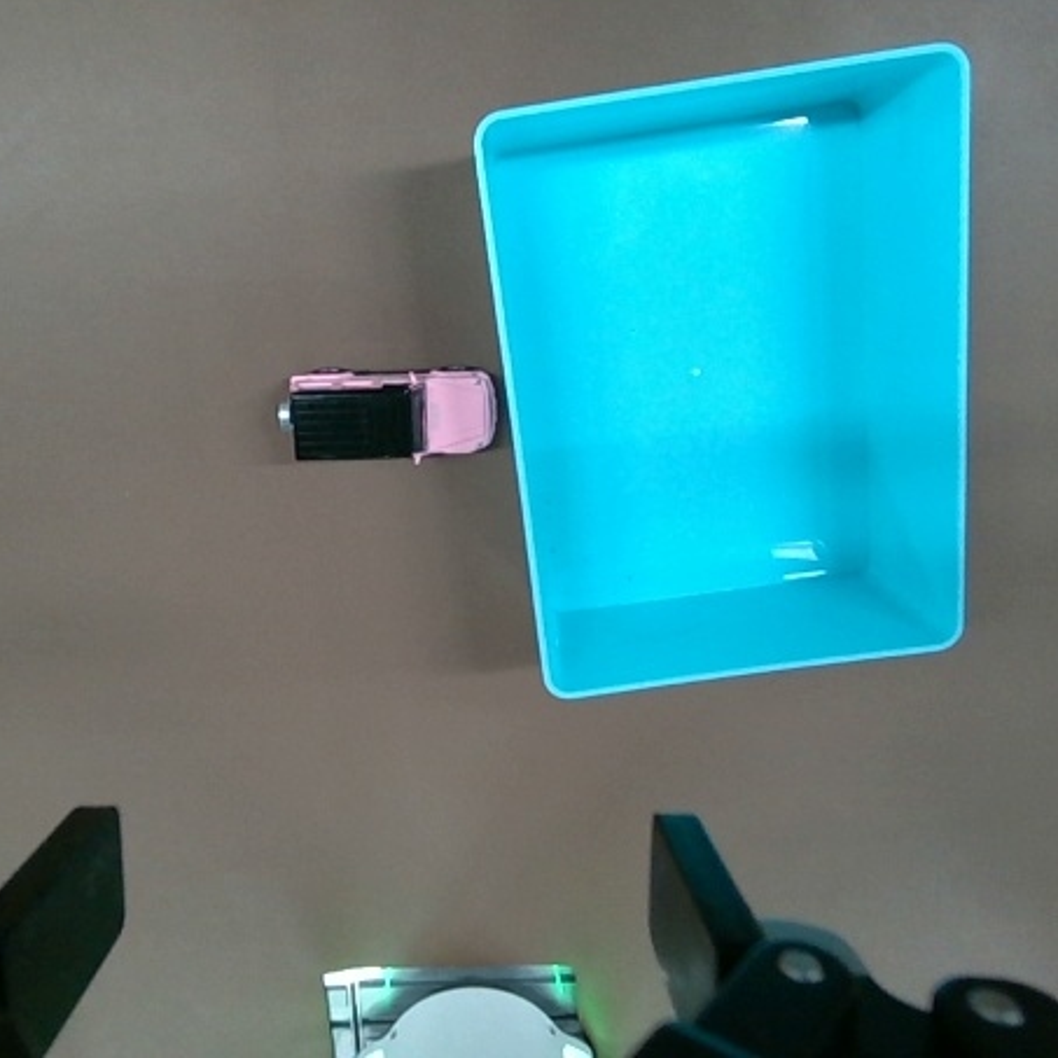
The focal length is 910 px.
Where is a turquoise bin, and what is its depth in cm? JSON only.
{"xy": [732, 253], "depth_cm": 54.7}
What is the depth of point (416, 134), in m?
0.53
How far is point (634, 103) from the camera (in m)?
0.43
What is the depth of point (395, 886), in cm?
66.9
